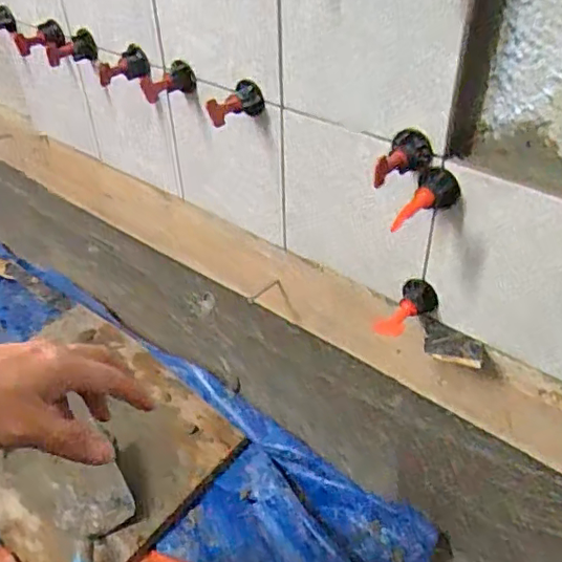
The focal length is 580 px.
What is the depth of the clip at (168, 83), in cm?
55.4
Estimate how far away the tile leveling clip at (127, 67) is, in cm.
58.1
